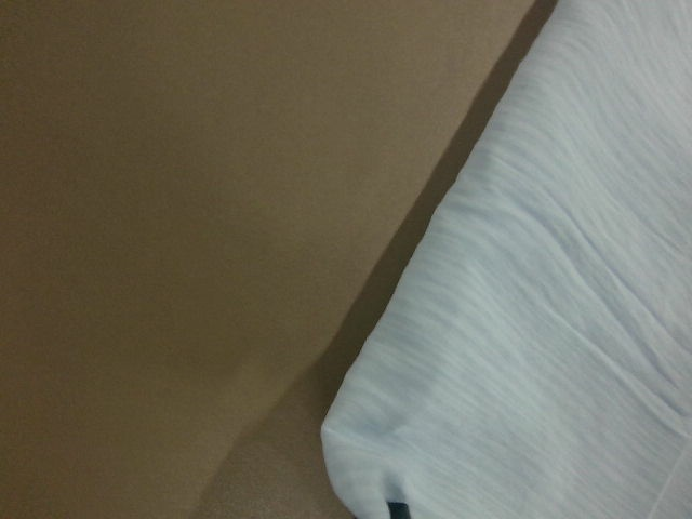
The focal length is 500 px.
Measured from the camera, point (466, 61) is 7in away.
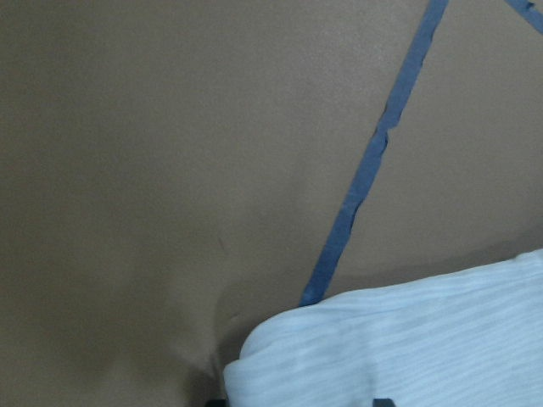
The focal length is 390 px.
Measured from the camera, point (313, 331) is 6in away.
